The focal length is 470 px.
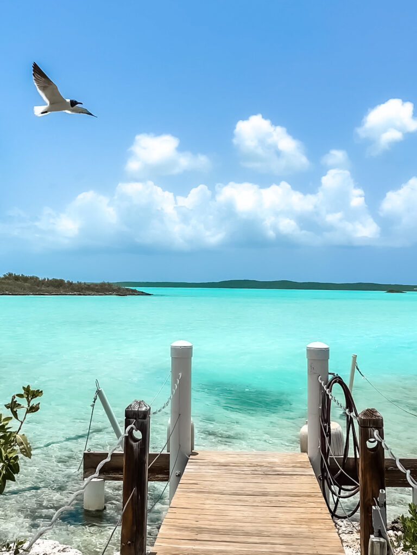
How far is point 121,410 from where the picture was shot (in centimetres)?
1357

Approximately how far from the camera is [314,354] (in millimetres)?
5199

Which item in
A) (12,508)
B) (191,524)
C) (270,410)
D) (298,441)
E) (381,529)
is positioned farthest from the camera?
(270,410)

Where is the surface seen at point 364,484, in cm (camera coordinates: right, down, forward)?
(104, 138, 311)

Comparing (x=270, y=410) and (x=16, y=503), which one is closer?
(x=16, y=503)

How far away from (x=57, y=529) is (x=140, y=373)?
43.6 feet

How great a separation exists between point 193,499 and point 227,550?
3.01ft

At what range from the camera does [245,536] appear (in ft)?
12.2

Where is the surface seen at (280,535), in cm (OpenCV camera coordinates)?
(58, 207, 374)

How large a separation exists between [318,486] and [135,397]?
11.6 m

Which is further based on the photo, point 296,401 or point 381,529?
point 296,401

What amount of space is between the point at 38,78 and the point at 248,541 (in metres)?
8.47

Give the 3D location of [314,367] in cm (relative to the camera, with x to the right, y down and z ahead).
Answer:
(118, 100, 518)

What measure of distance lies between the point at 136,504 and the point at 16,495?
4.89 metres

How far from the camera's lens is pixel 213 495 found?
445 centimetres

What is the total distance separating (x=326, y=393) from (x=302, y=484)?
0.94m

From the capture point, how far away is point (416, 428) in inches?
442

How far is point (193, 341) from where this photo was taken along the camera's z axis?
30.0 meters

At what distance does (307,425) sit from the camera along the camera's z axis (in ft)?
17.9

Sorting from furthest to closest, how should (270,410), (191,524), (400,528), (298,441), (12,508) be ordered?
(270,410), (298,441), (12,508), (400,528), (191,524)

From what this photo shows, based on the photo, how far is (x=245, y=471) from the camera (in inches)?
200

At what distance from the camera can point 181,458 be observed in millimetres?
5219

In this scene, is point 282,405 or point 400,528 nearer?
point 400,528
